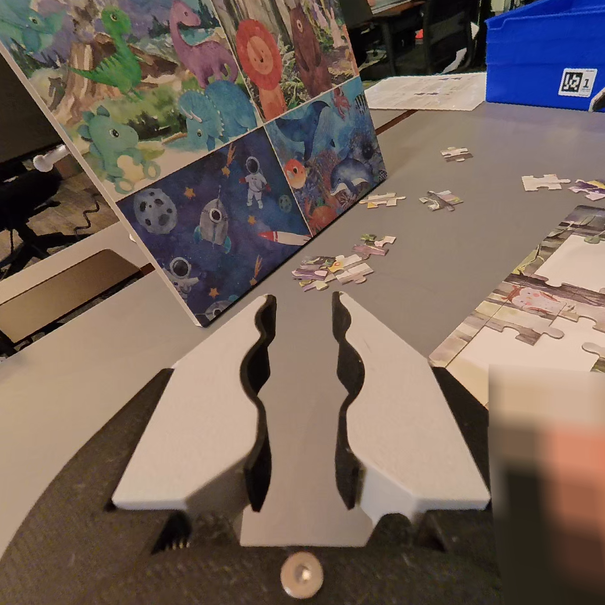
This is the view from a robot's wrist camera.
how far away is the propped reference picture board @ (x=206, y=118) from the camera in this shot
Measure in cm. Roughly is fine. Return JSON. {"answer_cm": 29}
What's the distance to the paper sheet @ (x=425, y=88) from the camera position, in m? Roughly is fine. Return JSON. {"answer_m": 0.73}
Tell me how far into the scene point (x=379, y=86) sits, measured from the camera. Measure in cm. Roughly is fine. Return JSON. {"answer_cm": 81}
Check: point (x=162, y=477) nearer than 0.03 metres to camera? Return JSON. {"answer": false}
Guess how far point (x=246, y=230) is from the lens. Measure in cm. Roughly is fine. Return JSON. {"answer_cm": 32}
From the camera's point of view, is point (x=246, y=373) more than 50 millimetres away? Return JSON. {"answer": true}
